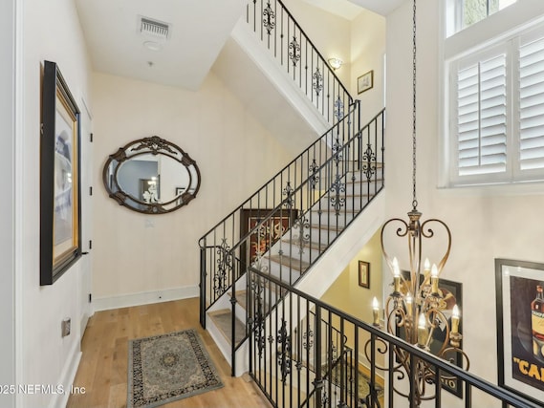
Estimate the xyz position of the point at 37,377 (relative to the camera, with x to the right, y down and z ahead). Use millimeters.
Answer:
(-1220, 910, 1577)

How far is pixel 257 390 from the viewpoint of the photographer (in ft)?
7.80

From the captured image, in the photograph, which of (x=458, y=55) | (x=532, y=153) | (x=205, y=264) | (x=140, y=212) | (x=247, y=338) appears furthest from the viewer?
(x=140, y=212)

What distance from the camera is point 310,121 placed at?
4161mm

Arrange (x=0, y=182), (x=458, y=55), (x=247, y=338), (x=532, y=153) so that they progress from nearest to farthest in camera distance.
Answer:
(x=0, y=182) → (x=532, y=153) → (x=458, y=55) → (x=247, y=338)

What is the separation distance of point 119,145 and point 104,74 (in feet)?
3.32

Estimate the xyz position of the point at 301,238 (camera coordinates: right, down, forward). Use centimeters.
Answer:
(29, 33, 279)

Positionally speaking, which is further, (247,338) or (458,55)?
(247,338)

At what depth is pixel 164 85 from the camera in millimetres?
4552

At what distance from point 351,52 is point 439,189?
4.54 meters

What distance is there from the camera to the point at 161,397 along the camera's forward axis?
2.29 m

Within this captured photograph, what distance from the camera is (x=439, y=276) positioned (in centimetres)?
236

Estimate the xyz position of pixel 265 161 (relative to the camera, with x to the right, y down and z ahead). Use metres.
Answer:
(-0.11, -0.76, 5.23)

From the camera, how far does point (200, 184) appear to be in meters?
4.73

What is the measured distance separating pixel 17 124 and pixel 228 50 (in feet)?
10.6

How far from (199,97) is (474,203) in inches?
164

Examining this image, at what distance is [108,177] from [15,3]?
3.19 meters

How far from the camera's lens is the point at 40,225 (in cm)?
163

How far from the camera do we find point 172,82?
445 cm

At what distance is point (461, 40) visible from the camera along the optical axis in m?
2.17

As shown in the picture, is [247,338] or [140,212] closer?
[247,338]

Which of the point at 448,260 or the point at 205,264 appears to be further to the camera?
the point at 205,264

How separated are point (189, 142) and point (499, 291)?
14.1 ft
